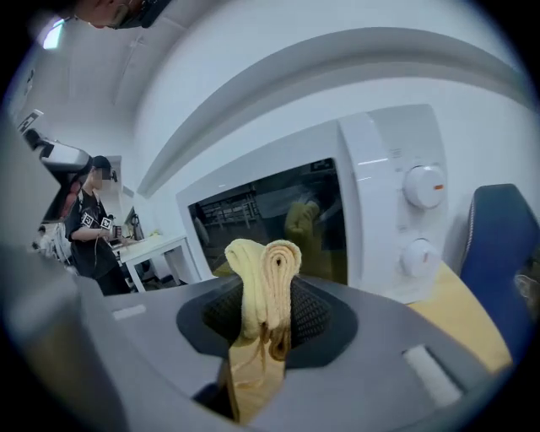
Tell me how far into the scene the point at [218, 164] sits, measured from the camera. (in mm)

~731 mm

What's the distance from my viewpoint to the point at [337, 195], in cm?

~11.9 cm

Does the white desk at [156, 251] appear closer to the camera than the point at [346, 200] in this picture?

nope

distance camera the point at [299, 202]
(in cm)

~14.0 cm

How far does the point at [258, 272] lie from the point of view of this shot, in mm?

~95 mm

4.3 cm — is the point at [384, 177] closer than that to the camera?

nope

